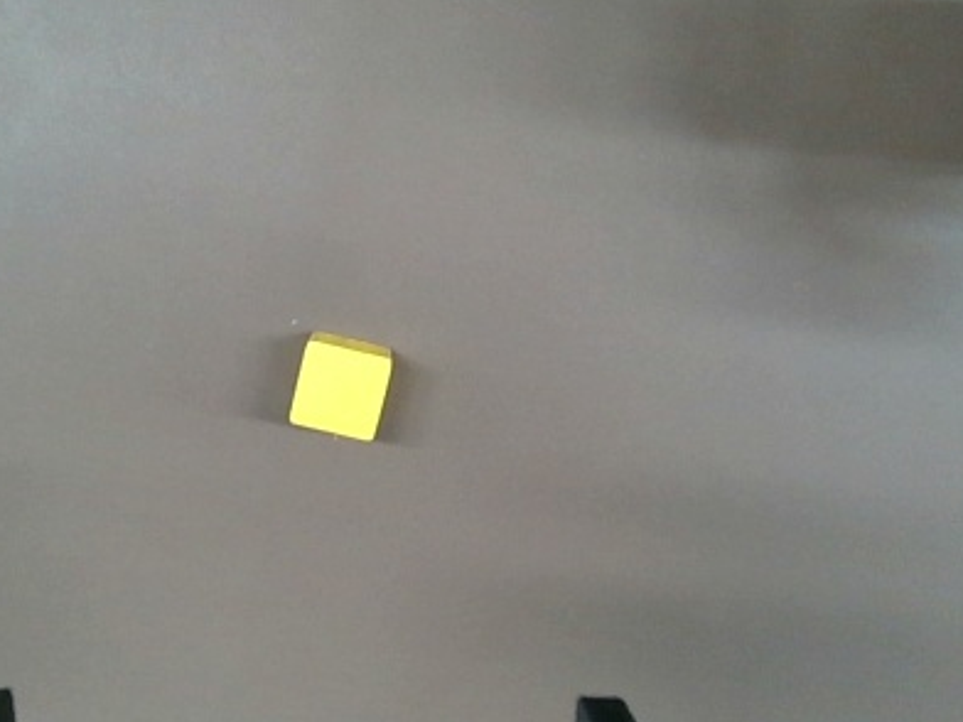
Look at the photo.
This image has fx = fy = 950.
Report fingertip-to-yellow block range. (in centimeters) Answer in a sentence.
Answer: The fingertips are 37.6 cm from the yellow block.
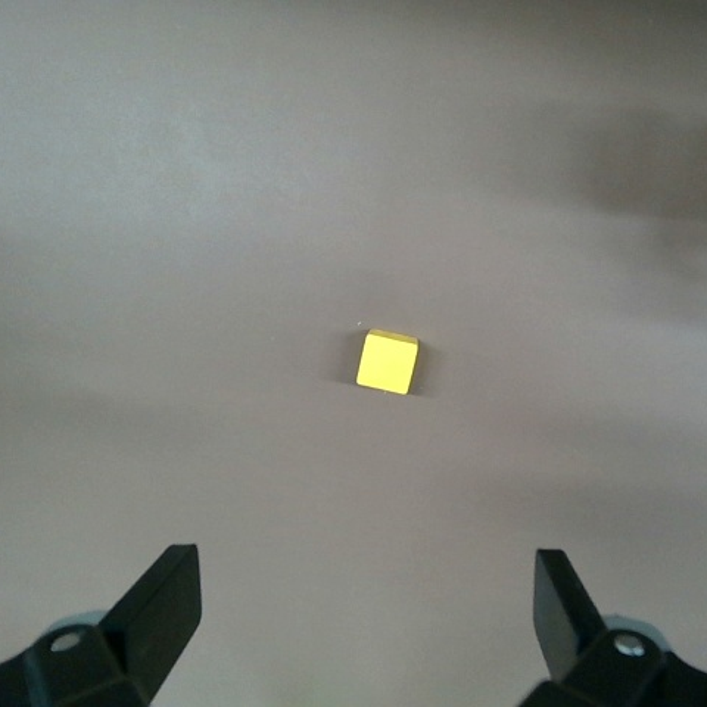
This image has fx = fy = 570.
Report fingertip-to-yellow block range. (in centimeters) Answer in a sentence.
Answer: The fingertips are 37.6 cm from the yellow block.
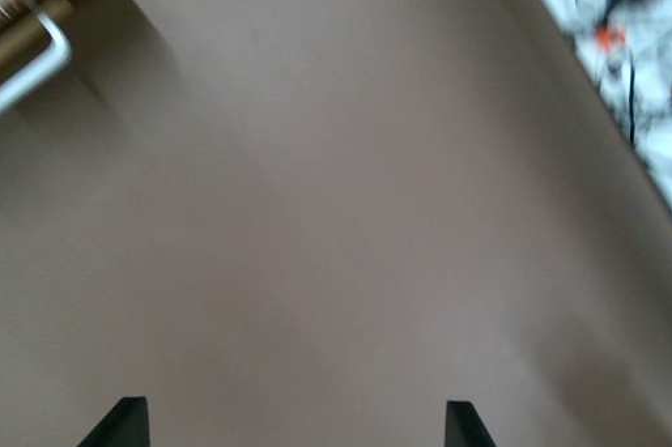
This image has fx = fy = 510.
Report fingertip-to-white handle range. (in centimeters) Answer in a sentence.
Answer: The fingertips are 40.0 cm from the white handle.
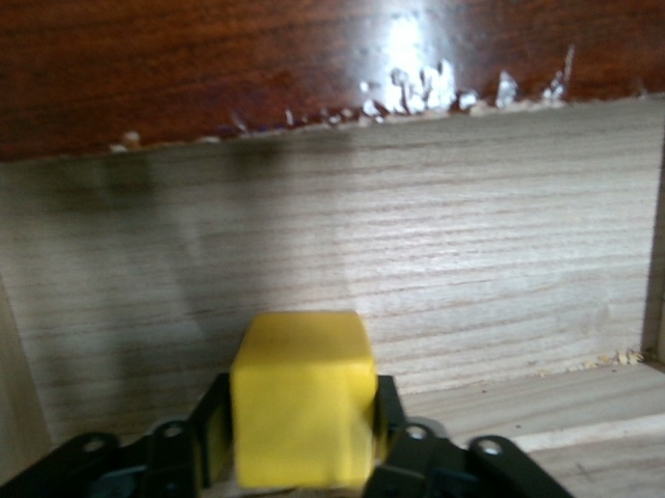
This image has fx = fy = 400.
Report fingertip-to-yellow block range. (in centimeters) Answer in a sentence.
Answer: The fingertips are 4.0 cm from the yellow block.
